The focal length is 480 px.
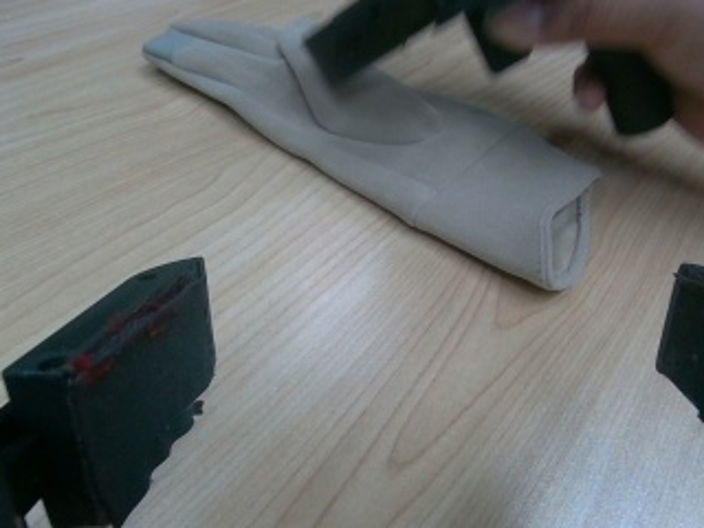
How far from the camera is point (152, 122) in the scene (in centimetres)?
23.2

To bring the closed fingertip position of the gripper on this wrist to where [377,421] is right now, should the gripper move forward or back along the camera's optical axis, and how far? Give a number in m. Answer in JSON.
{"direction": "forward", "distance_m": 0.023}

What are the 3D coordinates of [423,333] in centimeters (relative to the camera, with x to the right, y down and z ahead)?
(2.4, 2.3, 15.5)

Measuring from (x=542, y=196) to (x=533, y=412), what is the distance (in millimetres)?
82

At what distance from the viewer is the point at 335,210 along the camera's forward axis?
0.19 metres

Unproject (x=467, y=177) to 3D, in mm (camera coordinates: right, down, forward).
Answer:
(47, -35, 191)

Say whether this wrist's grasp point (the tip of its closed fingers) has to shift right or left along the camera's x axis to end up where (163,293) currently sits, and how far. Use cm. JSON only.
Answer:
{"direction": "left", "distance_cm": 4.7}

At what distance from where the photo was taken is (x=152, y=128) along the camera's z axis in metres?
0.23

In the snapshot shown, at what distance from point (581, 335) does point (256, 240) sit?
121 mm

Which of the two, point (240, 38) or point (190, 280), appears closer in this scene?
point (190, 280)

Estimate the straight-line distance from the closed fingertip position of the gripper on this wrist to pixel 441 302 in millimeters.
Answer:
53

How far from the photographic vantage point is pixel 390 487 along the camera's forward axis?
123 millimetres

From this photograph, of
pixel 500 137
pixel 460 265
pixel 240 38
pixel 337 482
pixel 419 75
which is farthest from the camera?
pixel 419 75

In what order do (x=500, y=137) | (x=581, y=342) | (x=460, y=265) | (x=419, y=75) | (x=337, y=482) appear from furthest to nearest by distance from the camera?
(x=419, y=75)
(x=500, y=137)
(x=460, y=265)
(x=581, y=342)
(x=337, y=482)

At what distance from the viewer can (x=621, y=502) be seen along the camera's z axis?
0.12 metres

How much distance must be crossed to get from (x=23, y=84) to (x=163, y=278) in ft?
0.78

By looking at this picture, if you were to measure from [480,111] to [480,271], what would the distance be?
9.0 centimetres

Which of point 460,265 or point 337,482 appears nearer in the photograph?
point 337,482

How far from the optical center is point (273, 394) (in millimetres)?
140

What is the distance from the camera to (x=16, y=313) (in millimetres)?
158

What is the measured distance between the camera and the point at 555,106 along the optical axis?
25.5cm

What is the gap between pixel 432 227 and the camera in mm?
181

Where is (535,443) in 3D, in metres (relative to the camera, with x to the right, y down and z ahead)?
(0.052, 0.051, 0.131)

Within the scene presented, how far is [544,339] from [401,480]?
67mm

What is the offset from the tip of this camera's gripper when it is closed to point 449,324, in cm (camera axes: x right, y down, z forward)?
(1.4, 1.3, 4.5)

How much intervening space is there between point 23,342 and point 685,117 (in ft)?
0.81
